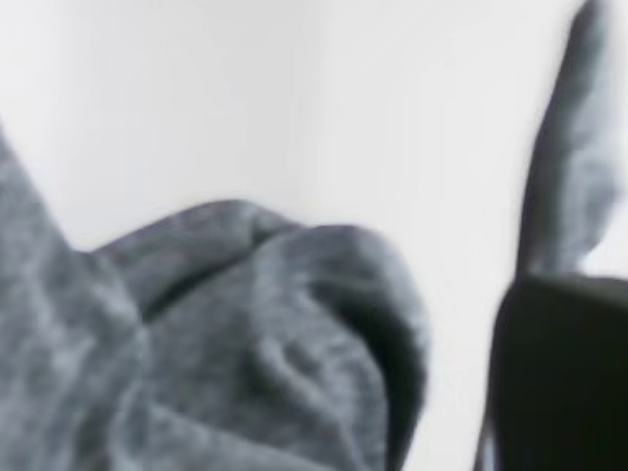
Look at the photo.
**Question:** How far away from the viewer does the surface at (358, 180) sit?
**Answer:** Its depth is about 28.8 cm.

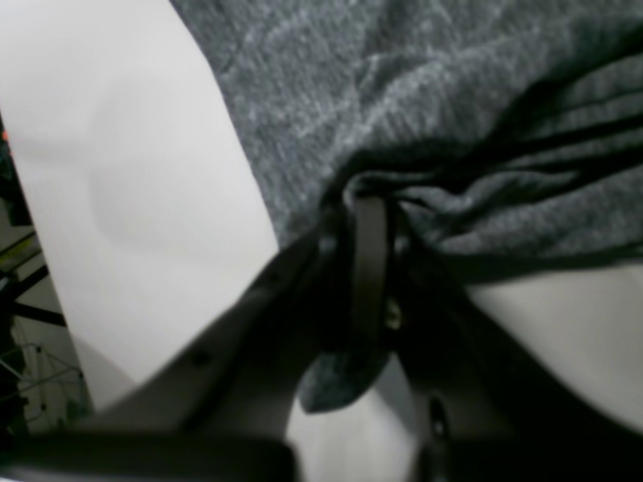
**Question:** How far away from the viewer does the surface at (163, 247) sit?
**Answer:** Its depth is about 22.9 cm.

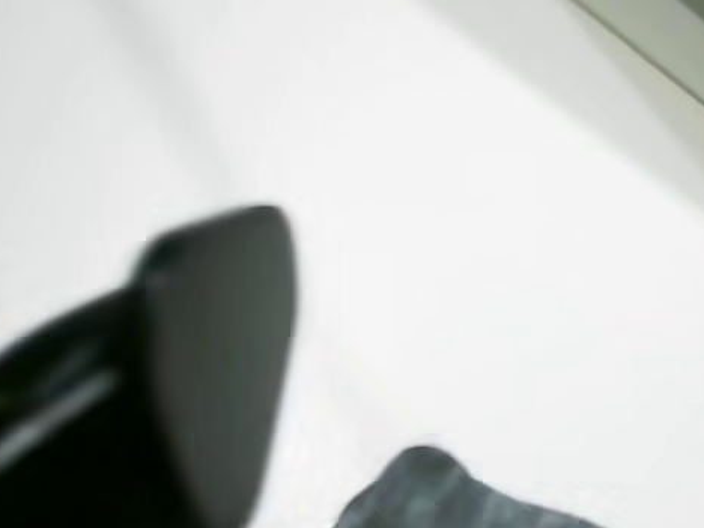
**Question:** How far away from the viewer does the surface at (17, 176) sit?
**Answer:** Its depth is about 26.9 cm.

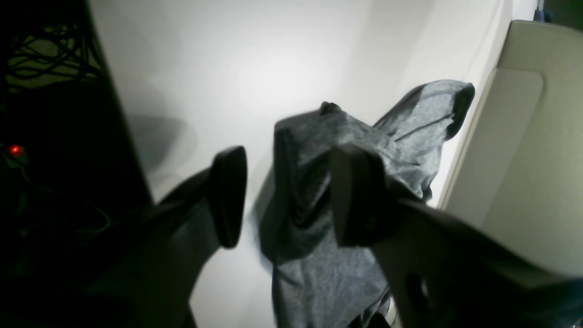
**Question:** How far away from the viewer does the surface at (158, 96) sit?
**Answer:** Its depth is about 11.2 cm.

